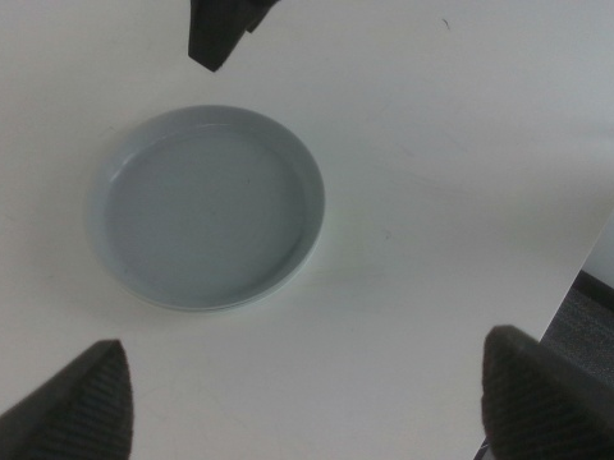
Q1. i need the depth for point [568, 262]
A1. Point [568, 262] lies at roughly 46.4 cm from the camera.

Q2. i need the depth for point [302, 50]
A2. Point [302, 50] lies at roughly 58.9 cm from the camera.

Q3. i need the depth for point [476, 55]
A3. Point [476, 55] lies at roughly 58.4 cm from the camera.

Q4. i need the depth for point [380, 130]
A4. Point [380, 130] lies at roughly 53.6 cm from the camera.

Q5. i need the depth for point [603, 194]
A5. Point [603, 194] lies at roughly 49.7 cm from the camera.

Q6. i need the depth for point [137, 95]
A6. Point [137, 95] lies at roughly 55.9 cm from the camera.

